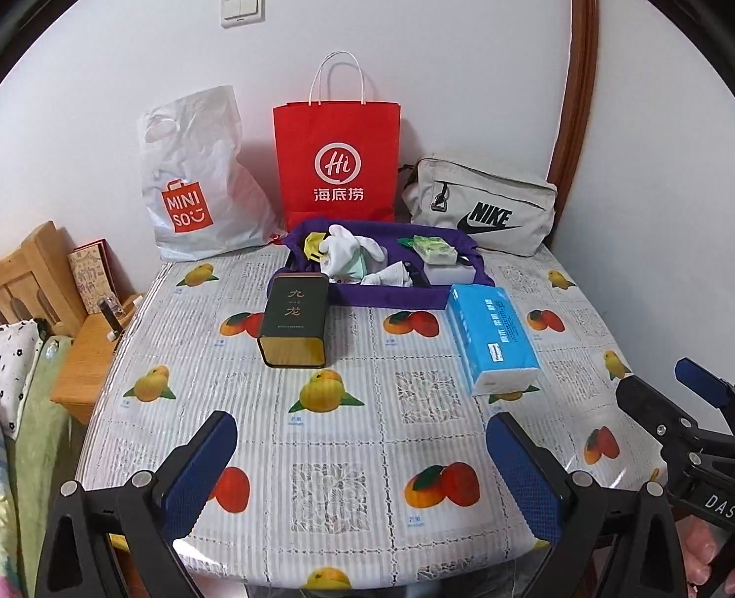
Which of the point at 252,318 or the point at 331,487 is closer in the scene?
the point at 331,487

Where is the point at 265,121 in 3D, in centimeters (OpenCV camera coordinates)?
(-21.4, -38.9, 54.9)

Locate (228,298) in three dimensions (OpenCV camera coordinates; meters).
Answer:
(-0.230, -0.005, 0.466)

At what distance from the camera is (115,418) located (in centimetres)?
27.9

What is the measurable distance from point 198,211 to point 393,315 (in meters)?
0.38

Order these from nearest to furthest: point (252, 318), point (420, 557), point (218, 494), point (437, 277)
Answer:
point (420, 557) → point (218, 494) → point (252, 318) → point (437, 277)

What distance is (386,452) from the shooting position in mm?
296

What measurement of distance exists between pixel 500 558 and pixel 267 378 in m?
0.35

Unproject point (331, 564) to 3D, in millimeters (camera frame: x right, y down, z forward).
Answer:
(-33, 245, 200)

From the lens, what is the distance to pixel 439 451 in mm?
299

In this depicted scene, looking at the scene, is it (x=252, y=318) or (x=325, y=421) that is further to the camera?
(x=252, y=318)

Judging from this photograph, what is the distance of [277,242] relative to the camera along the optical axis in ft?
1.96

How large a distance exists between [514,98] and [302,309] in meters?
0.71

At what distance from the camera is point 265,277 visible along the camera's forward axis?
51.2 cm

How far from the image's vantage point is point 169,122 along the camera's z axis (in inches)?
13.26

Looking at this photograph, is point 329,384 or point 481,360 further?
point 329,384

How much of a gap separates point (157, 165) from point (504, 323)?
589 millimetres

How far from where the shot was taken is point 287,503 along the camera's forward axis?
24.6cm

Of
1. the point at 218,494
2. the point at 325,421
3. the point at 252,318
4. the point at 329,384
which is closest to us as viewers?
the point at 218,494

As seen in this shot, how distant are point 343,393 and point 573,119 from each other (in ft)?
2.83

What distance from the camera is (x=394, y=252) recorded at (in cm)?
57.8

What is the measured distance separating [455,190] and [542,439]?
19.07 inches

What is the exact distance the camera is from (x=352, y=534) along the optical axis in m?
0.23
